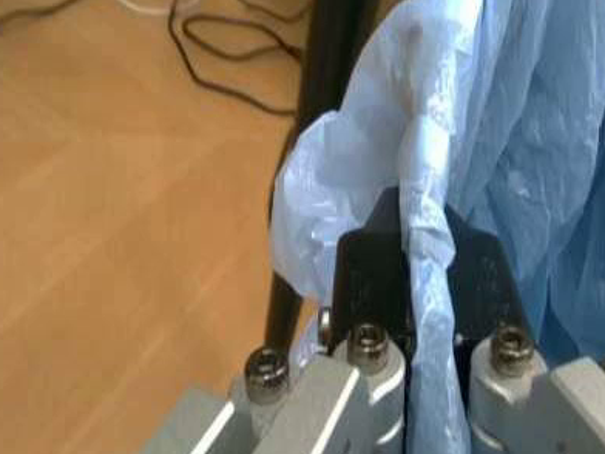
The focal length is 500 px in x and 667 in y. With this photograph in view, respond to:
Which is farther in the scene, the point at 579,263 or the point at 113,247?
the point at 113,247

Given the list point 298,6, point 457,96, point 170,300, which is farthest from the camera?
point 298,6

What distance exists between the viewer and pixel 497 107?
15.1 cm

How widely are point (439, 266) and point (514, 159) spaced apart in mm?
88

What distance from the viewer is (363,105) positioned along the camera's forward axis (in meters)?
0.14

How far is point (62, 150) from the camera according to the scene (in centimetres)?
76.7

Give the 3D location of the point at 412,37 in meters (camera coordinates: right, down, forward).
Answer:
(0.028, -0.035, 0.120)

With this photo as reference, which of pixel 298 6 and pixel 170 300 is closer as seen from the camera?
pixel 170 300

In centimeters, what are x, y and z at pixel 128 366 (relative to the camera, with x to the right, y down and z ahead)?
(-19.2, 11.9, 59.7)

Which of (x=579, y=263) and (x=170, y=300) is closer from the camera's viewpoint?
(x=579, y=263)

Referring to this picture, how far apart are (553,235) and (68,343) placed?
56.5cm

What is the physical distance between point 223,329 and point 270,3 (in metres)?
0.63

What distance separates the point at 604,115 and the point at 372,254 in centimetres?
11.0

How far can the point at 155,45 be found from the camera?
93.8cm

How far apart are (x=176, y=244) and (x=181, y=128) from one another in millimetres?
187

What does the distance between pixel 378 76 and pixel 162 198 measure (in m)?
0.64

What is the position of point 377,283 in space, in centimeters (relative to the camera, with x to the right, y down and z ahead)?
(1.6, 0.9, 10.1)

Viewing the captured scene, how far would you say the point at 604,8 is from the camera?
5.46 inches

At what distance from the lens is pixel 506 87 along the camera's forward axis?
14.7cm

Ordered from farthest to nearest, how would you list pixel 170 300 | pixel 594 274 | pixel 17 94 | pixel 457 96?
pixel 17 94
pixel 170 300
pixel 594 274
pixel 457 96

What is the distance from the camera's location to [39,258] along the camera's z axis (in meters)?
0.66

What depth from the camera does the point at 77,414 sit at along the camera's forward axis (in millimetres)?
561

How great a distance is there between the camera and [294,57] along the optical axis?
0.98 m
